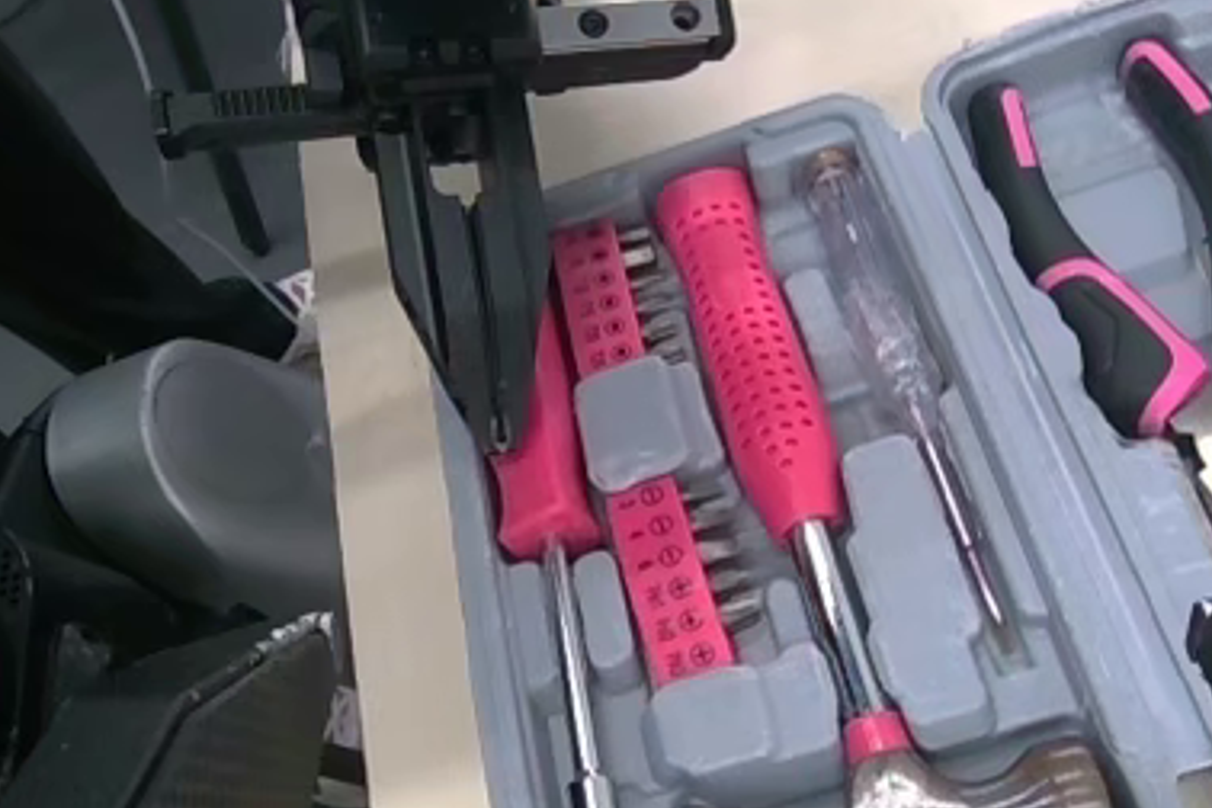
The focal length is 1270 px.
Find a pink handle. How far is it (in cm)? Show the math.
Location: (777, 428)
Opposite edges: (711, 366), (796, 337)
Size in the image = √((796 − 711)² + (366 − 337)²) = 90 px
True size ≈ 2.0 cm
Distance = focal length × true size / size in the image = 1270 × 2.0 / 90 = 28.2 cm
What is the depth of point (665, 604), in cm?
25.4
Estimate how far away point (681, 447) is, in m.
0.271
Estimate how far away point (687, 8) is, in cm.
25.9
